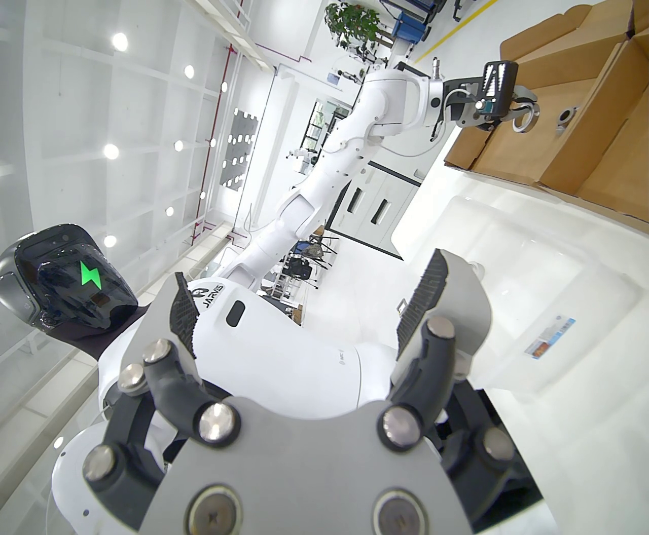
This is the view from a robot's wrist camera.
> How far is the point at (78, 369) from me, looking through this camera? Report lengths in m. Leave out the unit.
3.9
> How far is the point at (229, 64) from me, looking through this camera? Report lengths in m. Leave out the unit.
5.5
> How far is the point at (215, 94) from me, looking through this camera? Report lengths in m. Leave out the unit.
5.4
